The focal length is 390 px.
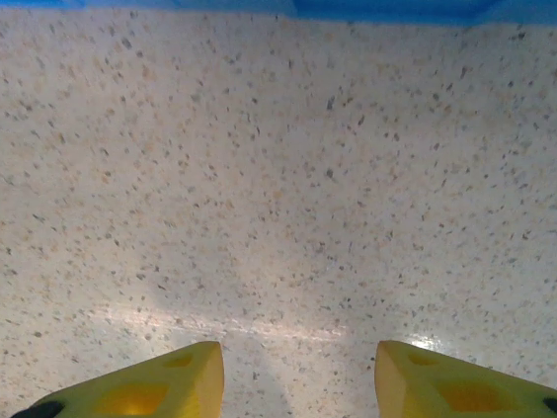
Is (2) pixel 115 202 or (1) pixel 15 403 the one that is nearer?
(2) pixel 115 202

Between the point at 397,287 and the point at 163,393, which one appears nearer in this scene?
the point at 163,393

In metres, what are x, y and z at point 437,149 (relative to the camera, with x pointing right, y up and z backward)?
(0.074, 0.028, -0.177)

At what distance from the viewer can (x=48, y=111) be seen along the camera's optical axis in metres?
0.191

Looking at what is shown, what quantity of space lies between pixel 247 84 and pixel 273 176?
4.4 cm

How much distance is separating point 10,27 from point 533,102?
243 millimetres

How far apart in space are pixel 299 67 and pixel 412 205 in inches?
3.26

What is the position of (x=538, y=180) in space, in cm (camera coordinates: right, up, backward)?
(12.2, 1.3, -17.5)

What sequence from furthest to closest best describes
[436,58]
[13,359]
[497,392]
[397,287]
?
[13,359] > [397,287] > [436,58] > [497,392]

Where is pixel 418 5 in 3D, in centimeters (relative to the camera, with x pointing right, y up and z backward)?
(5.0, 7.2, -13.6)

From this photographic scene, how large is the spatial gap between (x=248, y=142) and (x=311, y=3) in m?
0.066

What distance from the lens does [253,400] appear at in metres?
0.210

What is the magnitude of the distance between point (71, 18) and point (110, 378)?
175 mm

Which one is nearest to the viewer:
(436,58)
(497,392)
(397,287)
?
(497,392)

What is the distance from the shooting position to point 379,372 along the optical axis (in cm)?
8.7

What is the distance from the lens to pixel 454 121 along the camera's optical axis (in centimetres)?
17.4

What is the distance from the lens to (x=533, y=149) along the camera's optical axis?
0.568 feet

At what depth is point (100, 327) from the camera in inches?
8.27

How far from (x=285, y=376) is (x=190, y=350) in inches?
5.41

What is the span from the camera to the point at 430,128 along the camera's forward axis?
176 millimetres

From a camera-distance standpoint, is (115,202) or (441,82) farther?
(115,202)

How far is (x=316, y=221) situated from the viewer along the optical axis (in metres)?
0.189

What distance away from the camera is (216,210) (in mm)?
192
